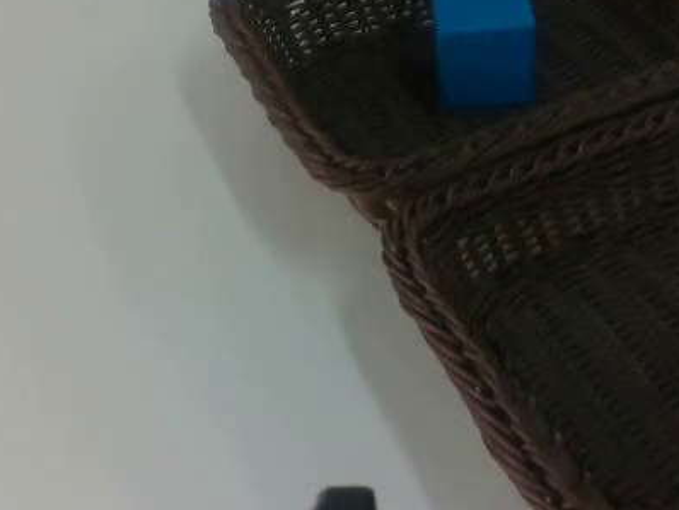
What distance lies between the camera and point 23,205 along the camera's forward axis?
568 millimetres

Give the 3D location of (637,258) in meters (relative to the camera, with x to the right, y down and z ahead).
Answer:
(0.142, 0.002, 0.491)

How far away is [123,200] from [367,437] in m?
0.200

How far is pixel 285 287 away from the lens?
0.513 metres

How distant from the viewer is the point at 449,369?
40.3 cm

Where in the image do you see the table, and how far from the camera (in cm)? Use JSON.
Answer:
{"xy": [75, 234], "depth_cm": 55.0}

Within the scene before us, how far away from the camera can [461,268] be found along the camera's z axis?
0.473m

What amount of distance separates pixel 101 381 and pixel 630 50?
339 millimetres

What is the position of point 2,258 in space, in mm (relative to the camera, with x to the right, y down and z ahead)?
(-169, 2, 543)

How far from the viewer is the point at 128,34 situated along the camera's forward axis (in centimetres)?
66.1

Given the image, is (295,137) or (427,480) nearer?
(427,480)

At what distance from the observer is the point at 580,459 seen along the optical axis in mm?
425

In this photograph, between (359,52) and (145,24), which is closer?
(359,52)

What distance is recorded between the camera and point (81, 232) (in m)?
0.551

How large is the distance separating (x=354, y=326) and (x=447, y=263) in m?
0.058

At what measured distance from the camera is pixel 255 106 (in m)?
0.606

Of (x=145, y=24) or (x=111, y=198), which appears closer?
(x=111, y=198)

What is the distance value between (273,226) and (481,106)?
0.129 metres
